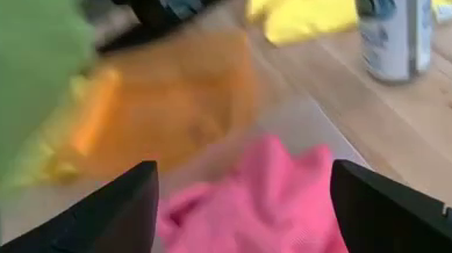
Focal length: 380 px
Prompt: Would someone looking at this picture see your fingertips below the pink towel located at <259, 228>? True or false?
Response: False.

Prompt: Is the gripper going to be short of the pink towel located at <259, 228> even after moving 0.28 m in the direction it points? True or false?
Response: False.

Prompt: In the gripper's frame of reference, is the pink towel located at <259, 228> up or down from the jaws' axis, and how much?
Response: 0.143 m down.

